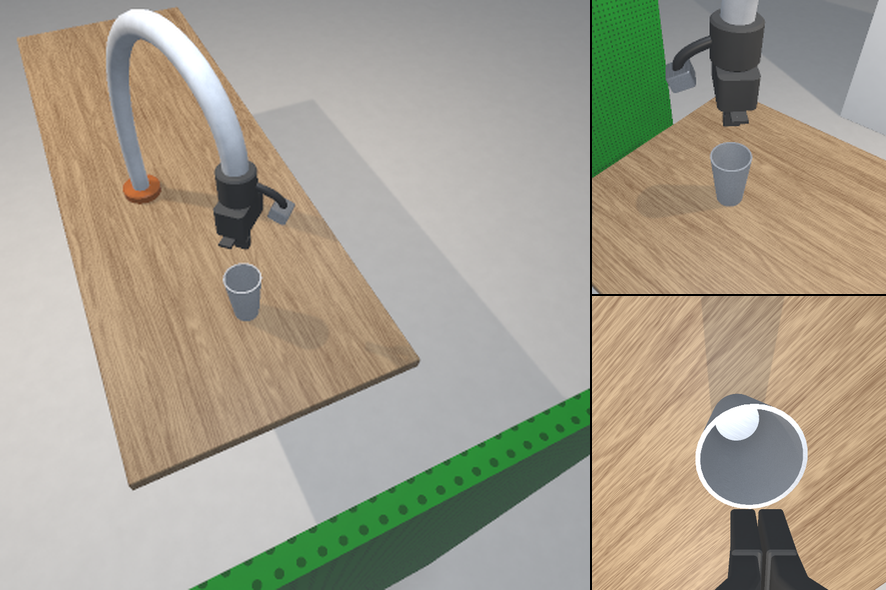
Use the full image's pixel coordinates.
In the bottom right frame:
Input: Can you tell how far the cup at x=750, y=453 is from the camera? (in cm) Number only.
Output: 25.2
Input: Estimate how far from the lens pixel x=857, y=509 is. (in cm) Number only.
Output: 32.8
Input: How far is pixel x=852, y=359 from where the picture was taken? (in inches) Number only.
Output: 10.6
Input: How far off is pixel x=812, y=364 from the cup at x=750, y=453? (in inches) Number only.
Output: 4.1
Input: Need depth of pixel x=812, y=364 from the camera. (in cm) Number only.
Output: 26.8
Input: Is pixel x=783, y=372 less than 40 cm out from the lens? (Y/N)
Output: Y
